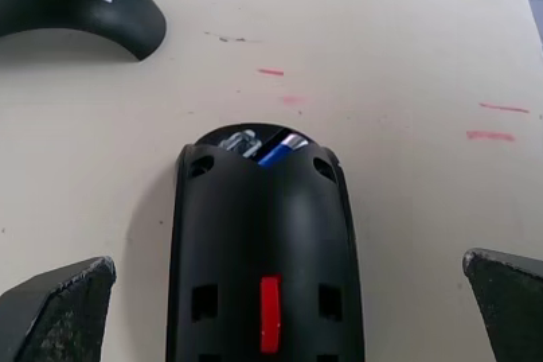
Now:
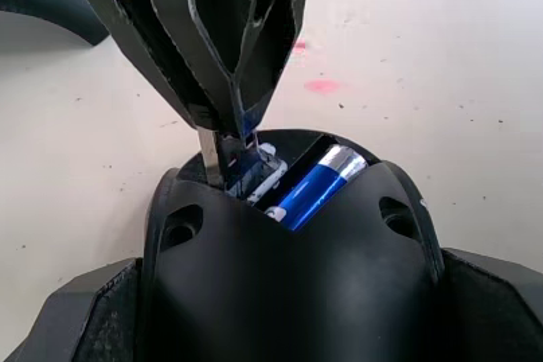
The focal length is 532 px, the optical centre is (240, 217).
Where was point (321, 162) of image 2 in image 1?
[282, 142]
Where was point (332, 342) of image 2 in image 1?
[276, 220]
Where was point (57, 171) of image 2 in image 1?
[115, 138]
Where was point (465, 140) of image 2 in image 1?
[378, 140]
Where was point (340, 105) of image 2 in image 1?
[300, 112]
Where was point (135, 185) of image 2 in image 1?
[166, 149]
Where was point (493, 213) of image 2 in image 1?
[388, 182]
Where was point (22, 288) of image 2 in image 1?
[93, 202]
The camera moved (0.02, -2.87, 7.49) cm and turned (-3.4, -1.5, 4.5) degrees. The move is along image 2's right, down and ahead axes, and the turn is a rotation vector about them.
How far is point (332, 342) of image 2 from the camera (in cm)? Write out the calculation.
Same point in image 1: (276, 220)
Lens distortion: small
Corrected for the turn = (276, 220) rotated by (3.4, 1.5, -4.5) degrees = (289, 185)
Disparity in y = 185 - 342 = -157 px
Pixels from centre = 185 - 217 = -32 px
Depth = (focal length * move down - pixels from centre * move ahead) / disparity = (532 * (-2.87) - (-32) * 7.49) / (-157) = (-1526.84 - (-239.68)) / (-157) = -1287.16 / (-157) = 8.2 cm
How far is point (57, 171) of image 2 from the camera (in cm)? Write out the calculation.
Same point in image 1: (115, 138)
Lens distortion: small
Corrected for the turn = (115, 138) rotated by (3.4, 1.5, -4.5) degrees = (121, 116)
Disparity in x = 121 - 57 = 64 px
Pixels from centre = 121 - 240 = -119 px
Depth = (focal length * move right - pixels from centre * move ahead) / disparity = (532 * 0.02 - (-119) * 7.49) / 64 = (10.64 - (-891.31)) / 64 = 901.95 / 64 = 14.1 cm
